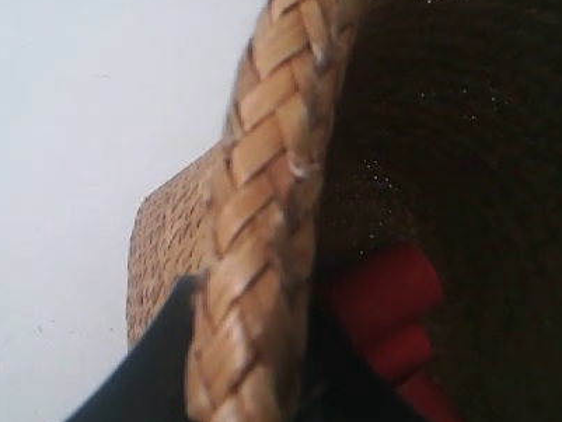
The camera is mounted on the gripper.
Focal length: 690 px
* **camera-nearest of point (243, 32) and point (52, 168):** point (52, 168)
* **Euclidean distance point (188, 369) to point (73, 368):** 32 cm
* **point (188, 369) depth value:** 9 cm
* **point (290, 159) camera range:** 8 cm
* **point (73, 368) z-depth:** 38 cm
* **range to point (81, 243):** 43 cm
